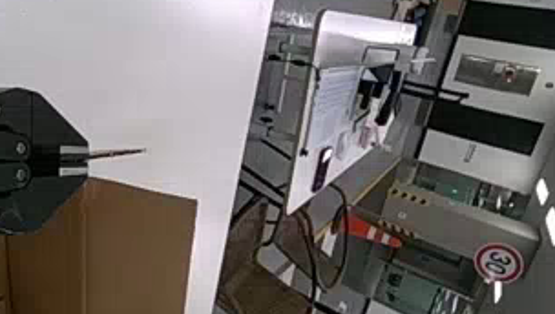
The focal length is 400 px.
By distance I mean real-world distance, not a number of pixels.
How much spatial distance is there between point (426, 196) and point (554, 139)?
10.901 feet

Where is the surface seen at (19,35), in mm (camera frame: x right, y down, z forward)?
(-191, -90, 277)

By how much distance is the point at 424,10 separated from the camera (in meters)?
5.052

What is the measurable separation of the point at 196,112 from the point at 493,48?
10.135m

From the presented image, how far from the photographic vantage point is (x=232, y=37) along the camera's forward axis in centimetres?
50.2

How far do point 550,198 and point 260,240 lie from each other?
7.502 metres

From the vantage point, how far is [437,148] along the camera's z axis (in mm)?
9978

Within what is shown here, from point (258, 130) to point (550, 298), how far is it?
205.58 inches

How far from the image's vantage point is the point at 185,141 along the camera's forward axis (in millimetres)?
484

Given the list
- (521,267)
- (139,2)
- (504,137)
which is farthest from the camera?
(504,137)

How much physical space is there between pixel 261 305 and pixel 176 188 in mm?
1409

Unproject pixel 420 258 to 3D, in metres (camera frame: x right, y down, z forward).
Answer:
(3.719, 2.662, 10.601)

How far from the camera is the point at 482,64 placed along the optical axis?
30.314 feet

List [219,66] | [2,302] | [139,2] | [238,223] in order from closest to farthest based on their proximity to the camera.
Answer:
[2,302], [139,2], [219,66], [238,223]

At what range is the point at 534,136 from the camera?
902.0 cm

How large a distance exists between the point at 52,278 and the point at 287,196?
3.084 feet

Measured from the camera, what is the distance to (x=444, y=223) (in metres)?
7.706

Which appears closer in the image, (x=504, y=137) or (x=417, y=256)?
(x=504, y=137)

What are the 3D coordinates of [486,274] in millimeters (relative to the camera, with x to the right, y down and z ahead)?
(2299, 1308, 4522)

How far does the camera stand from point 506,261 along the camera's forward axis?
14.458 feet

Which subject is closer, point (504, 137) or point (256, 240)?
point (256, 240)

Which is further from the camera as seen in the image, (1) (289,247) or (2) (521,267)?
(2) (521,267)

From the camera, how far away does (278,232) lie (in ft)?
6.754
